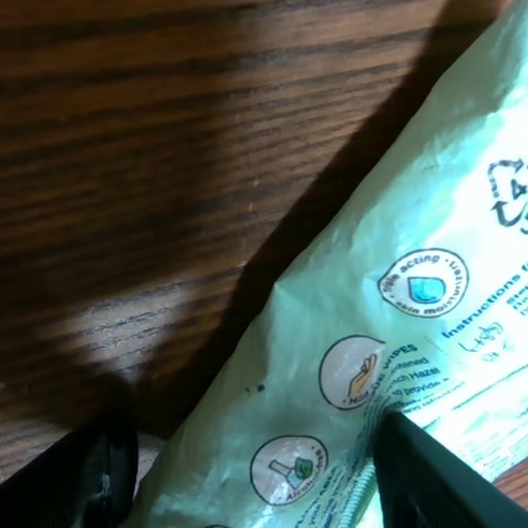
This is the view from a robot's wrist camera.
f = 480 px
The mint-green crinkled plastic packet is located 0.06 m from the end effector's fingertips.
